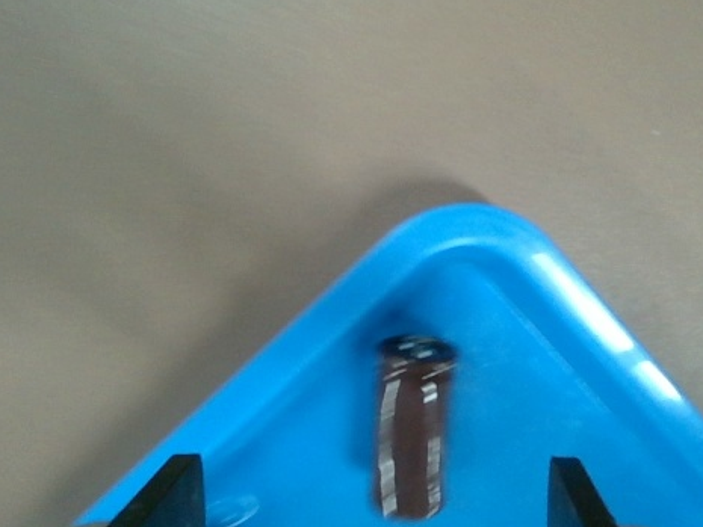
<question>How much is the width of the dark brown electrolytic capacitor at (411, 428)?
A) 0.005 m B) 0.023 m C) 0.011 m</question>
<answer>B)</answer>
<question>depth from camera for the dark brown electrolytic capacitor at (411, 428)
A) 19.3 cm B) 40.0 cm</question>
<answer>A)</answer>
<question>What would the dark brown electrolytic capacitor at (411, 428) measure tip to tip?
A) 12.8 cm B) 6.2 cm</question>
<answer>B)</answer>
